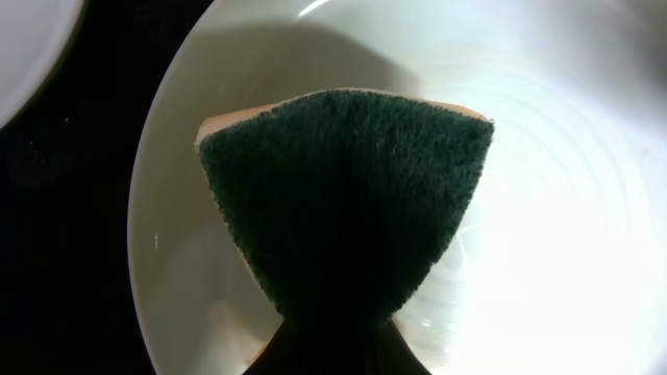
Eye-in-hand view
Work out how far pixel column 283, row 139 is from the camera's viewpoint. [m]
0.071 m
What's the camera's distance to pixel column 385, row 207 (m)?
0.072 m
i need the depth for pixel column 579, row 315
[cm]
10.7 cm
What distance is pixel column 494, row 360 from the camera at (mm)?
110 mm
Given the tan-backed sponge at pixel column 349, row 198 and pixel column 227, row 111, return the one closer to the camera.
the tan-backed sponge at pixel column 349, row 198
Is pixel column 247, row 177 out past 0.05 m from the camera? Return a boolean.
true
